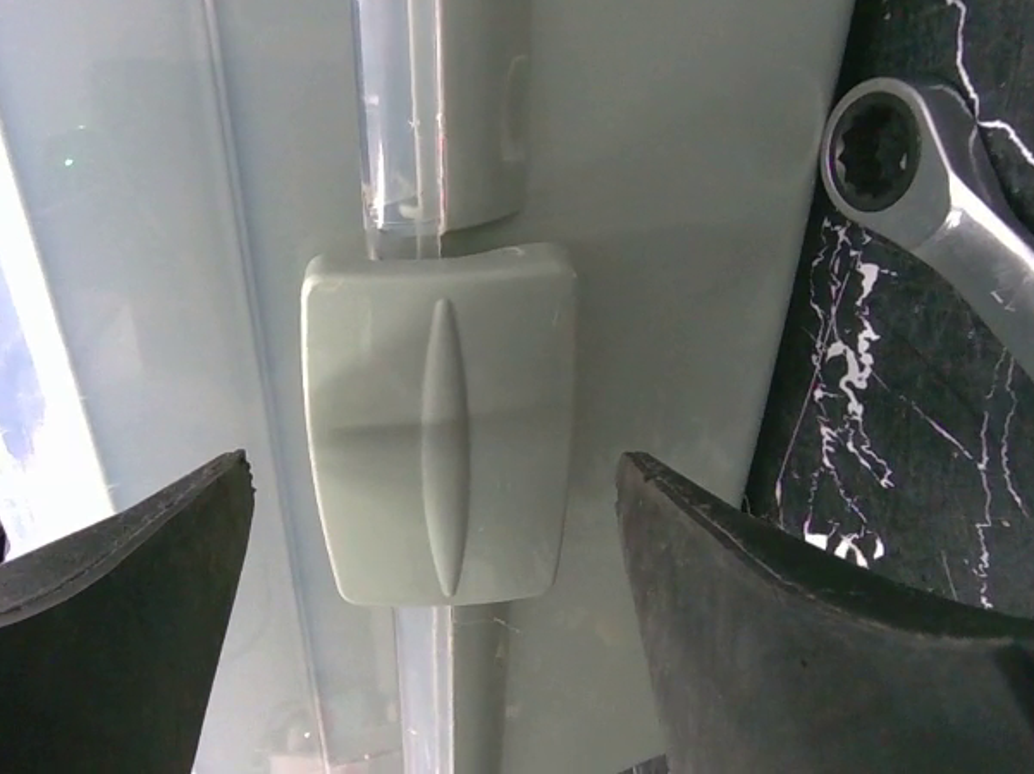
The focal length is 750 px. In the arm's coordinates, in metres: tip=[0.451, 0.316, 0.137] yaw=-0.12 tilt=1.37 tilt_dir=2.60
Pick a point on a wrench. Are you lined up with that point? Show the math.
Wrench: pixel (914, 188)
Spot straight below the gripper: (922, 398)
Gap right in the picture ≈ -0.007 m
Gap up in the picture ≈ 0.049 m
Picture right, in the arm's axes = (cos(yaw), sin(yaw)) = (cos(-0.12), sin(-0.12)) = (0.993, -0.120)
Picture up, in the arm's axes = (-sin(yaw), cos(yaw)) = (0.120, 0.993)
Move = gap right × picture right + gap up × picture up = -0.007 × (0.993, -0.120) + 0.049 × (0.120, 0.993) = (-0.001, 0.049) m
New position = tip + move = (0.451, 0.316) + (-0.001, 0.049) = (0.450, 0.365) m
Length of the move = √((-0.001)² + 0.049²) = 0.049 m
Lined up (within 0.02 m)? 0.049 ≥ 0.02, so no
